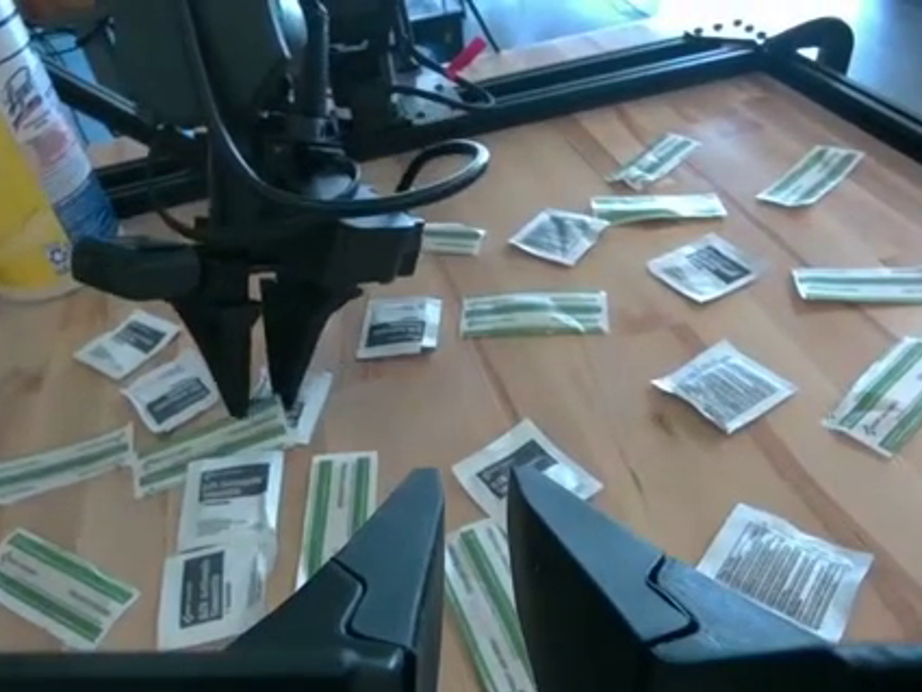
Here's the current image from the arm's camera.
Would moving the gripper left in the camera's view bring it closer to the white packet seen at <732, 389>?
No.
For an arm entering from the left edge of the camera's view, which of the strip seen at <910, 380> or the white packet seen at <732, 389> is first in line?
The white packet.
